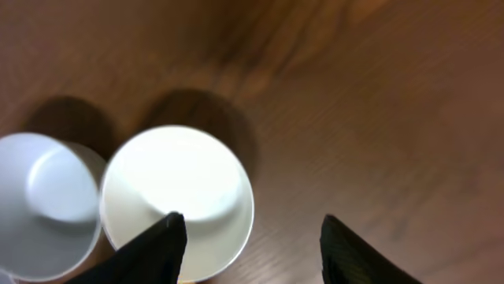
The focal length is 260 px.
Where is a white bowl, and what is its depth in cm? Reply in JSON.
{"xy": [177, 185], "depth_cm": 24.0}
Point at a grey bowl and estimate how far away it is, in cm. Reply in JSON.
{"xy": [47, 200], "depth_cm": 25.3}
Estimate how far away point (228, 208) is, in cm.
23.4
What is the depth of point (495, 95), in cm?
21.3
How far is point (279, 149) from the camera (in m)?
0.23
